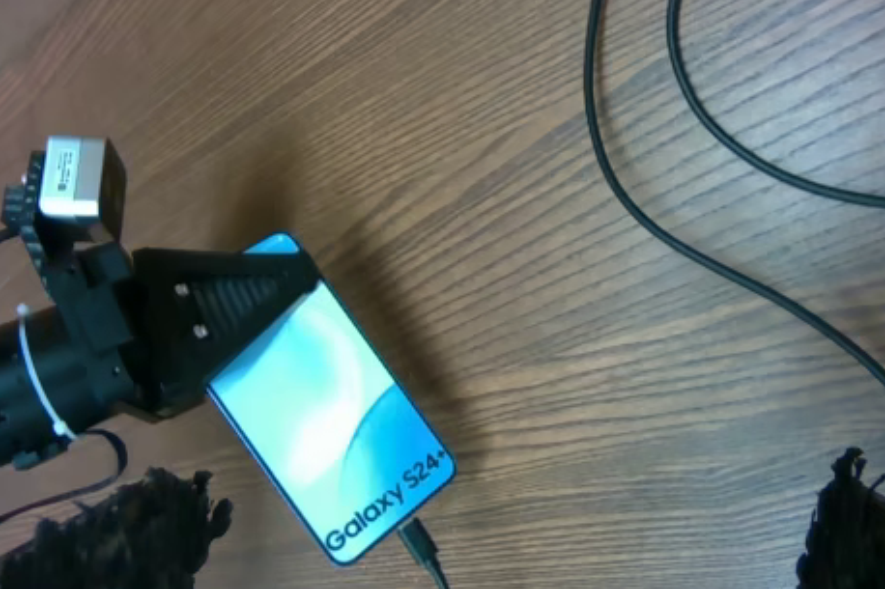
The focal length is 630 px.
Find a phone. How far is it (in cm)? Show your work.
Location: (337, 435)
Opposite edges: (267, 471), (395, 379)
Apparent size = sqrt((395 - 267)**2 + (471 - 379)**2) = 158 px
Actual size ~ 7.8 cm
Distance from the camera = focal length * actual size / apparent size = 630 * 7.8 / 158 = 31.1 cm
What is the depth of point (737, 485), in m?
0.297
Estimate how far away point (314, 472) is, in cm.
31.2
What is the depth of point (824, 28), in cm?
26.5
